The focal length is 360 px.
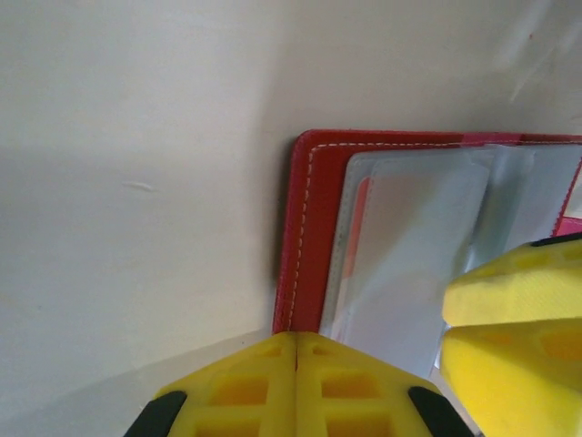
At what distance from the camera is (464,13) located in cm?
9.5

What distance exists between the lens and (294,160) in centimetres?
7.8

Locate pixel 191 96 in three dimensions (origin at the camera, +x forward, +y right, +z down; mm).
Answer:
(65, -18, -22)

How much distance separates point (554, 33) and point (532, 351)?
11.1 centimetres

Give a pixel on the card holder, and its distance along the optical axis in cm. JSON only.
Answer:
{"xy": [305, 237], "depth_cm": 8.6}

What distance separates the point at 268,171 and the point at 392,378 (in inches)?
1.91

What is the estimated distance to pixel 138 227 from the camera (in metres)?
0.068

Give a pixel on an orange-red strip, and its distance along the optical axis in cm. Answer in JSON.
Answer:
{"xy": [360, 214], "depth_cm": 9.3}

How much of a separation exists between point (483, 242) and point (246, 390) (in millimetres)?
108

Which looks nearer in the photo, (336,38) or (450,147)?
(336,38)

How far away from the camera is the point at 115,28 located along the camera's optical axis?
2.16 inches

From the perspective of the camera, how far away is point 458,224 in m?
0.123

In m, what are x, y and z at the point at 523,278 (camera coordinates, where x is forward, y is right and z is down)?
(0.107, 0.070, 0.018)

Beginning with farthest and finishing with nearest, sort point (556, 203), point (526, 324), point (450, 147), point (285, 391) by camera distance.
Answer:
point (556, 203), point (450, 147), point (526, 324), point (285, 391)

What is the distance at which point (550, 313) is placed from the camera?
0.345ft

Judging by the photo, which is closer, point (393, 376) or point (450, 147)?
point (393, 376)

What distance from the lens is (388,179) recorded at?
0.095 meters

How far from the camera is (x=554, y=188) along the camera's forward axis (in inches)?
6.06

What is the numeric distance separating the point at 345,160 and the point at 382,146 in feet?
0.042
